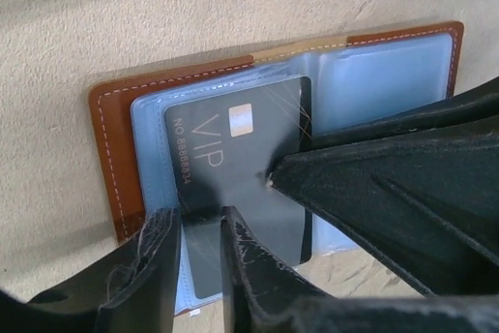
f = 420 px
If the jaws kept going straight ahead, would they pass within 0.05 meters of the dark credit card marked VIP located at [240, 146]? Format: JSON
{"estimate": true}
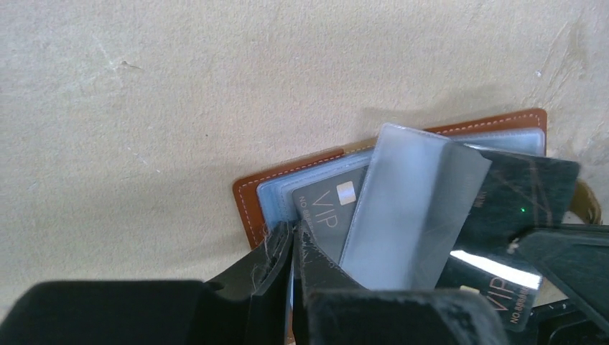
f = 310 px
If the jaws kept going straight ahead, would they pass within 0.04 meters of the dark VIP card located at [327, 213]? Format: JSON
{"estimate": true}
